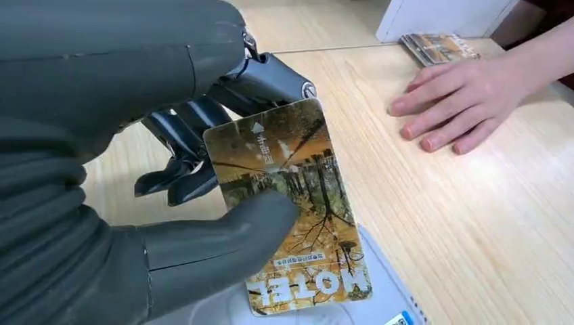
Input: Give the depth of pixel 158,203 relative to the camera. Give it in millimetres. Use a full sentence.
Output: The estimated depth of pixel 158,203 from the camera is 200 millimetres.
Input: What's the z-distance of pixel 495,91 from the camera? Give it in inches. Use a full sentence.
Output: Pixel 495,91 is at a depth of 11.0 inches.
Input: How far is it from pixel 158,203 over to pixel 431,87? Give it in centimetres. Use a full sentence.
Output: distance from pixel 158,203 to pixel 431,87 is roughly 26.2 centimetres
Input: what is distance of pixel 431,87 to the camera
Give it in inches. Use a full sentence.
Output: The estimated depth of pixel 431,87 from the camera is 11.0 inches.
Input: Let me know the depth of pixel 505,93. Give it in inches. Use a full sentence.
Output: The depth of pixel 505,93 is 11.2 inches.
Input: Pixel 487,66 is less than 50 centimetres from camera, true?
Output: yes
